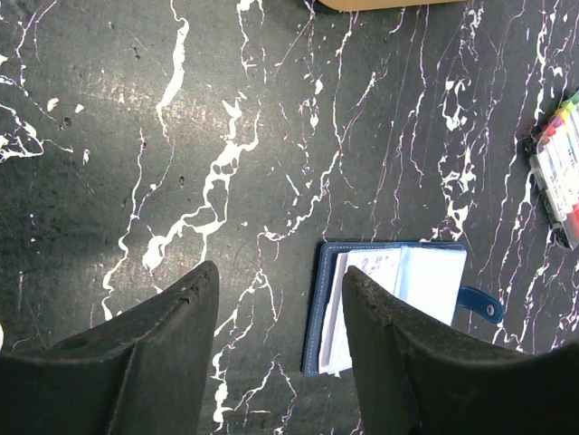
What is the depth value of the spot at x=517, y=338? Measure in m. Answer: The spot at x=517, y=338 sits about 0.433 metres away.
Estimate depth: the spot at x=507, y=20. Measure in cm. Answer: The camera is 33.3 centimetres from the spot at x=507, y=20.
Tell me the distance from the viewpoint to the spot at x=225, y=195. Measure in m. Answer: I'd say 0.240 metres.
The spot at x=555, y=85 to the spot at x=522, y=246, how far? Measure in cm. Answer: ~16.1 centimetres
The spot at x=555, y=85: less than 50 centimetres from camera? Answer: Yes
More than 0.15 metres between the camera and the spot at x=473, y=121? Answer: Yes
